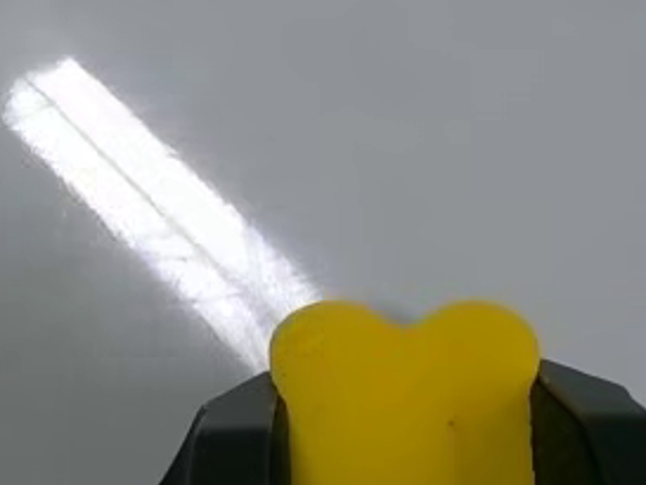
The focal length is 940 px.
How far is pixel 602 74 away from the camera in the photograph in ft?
0.45

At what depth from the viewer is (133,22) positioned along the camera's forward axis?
0.14m

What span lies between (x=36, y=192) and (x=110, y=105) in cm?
1.6

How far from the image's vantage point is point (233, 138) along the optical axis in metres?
0.13

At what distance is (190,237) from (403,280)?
2.9 cm

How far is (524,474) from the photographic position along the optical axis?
0.09 meters

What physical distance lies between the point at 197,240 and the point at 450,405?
4.8cm

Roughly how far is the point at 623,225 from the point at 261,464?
0.239 feet

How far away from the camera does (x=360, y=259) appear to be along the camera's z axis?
0.411ft

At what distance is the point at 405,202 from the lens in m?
0.13

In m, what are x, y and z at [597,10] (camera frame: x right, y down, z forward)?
(0.040, -0.034, 0.139)

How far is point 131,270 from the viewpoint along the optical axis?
4.88 inches

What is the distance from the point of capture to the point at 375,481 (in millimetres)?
89

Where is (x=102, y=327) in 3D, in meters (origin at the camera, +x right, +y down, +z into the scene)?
(-0.029, 0.011, 0.121)

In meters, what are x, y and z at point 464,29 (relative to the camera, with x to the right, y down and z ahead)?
(0.020, -0.030, 0.137)

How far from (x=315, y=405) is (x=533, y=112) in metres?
0.06

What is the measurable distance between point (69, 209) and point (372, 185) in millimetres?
41

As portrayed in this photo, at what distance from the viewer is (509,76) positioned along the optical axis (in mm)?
135
